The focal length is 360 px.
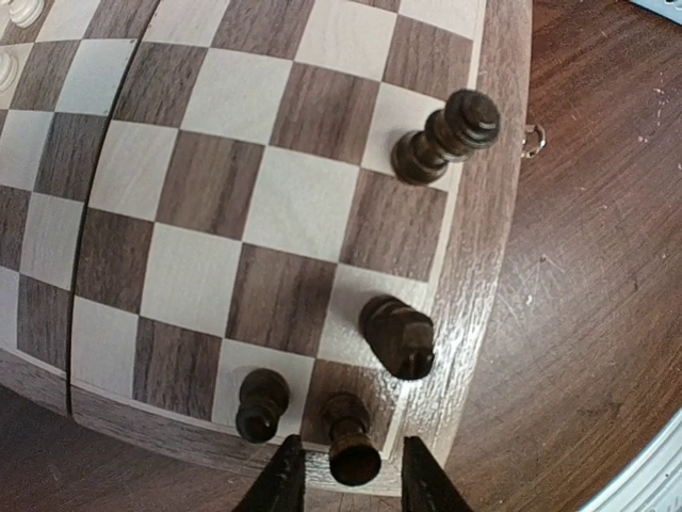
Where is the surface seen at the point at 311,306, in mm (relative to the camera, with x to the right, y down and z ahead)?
(-12, 12, 109)

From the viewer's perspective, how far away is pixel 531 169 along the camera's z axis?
0.462ft

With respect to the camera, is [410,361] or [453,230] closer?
[410,361]

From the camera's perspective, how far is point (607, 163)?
0.479 feet

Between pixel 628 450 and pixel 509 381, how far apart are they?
0.411 ft

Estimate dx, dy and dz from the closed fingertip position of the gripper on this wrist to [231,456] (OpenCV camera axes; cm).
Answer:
(-4.2, 1.3, 1.5)

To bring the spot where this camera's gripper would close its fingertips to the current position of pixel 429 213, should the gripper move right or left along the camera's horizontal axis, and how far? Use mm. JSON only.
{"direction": "right", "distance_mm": 24}

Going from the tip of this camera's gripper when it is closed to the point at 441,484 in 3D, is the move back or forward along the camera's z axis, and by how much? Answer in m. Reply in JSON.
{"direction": "back", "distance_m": 0.027}

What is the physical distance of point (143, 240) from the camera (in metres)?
0.10

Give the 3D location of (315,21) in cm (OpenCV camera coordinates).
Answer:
(-1.2, -8.4, 10.3)

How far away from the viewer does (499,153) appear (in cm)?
11.4

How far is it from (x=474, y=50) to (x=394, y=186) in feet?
0.21

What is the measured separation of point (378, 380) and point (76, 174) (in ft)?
0.41

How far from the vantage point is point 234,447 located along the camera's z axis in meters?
0.11

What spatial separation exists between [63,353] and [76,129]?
0.08m

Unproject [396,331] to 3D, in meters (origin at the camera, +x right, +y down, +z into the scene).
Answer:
(0.011, 0.015, 0.080)

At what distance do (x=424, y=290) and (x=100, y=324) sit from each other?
0.360 feet

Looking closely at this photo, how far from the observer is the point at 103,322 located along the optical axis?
10.1 centimetres

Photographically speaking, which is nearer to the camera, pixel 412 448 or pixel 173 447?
pixel 412 448

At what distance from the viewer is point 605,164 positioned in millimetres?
146

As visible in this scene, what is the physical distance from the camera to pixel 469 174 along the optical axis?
113 mm

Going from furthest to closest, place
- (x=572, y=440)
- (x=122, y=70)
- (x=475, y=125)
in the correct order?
(x=572, y=440) > (x=122, y=70) > (x=475, y=125)

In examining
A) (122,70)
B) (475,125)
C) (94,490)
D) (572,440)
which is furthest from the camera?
(572,440)

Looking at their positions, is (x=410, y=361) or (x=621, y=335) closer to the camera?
(x=410, y=361)

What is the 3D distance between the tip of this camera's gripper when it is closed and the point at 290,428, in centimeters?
2.7

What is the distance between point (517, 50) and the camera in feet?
0.37

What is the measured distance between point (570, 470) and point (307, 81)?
0.23 m
